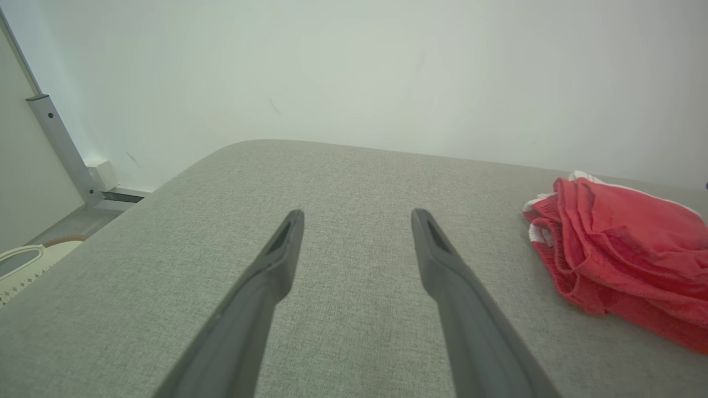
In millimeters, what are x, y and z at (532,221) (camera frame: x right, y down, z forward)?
(171, 11, 253)

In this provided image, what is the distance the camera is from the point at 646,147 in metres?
0.53

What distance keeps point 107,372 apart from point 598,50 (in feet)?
2.58

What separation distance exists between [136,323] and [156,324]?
16 mm

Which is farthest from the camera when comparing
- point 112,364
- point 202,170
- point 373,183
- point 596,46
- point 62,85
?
point 62,85

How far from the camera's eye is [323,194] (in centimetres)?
32.1

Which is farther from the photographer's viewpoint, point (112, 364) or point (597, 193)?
point (597, 193)

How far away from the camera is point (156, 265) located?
0.24 metres

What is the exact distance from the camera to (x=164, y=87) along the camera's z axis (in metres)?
0.64

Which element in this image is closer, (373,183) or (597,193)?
(597,193)

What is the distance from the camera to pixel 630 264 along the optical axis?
17.3 centimetres

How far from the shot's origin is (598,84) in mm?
492

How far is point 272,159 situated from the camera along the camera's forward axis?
0.41m

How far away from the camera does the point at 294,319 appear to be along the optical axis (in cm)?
19.8

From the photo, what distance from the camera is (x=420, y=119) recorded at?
58.2cm

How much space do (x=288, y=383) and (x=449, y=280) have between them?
0.474 ft

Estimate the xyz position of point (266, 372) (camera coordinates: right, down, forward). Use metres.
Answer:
(-0.056, 0.104, 0.169)

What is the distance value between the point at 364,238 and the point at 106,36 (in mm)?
818

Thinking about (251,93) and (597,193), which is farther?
(251,93)

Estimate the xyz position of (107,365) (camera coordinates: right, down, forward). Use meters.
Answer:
(-0.166, 0.105, 0.170)

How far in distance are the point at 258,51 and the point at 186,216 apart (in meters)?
0.44

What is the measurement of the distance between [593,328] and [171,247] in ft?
1.21

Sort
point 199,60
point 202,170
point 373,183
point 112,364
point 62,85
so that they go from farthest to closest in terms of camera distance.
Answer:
1. point 62,85
2. point 199,60
3. point 202,170
4. point 373,183
5. point 112,364
